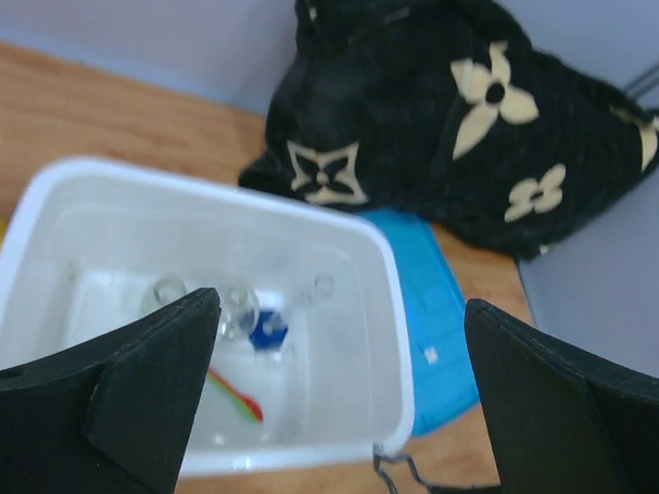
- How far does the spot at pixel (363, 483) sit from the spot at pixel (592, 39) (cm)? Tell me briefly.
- About 74.8 cm apart.
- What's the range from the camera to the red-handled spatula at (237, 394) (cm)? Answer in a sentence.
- It's 48.6 cm away.
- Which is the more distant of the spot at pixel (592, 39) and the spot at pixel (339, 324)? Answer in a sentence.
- That would be the spot at pixel (592, 39).
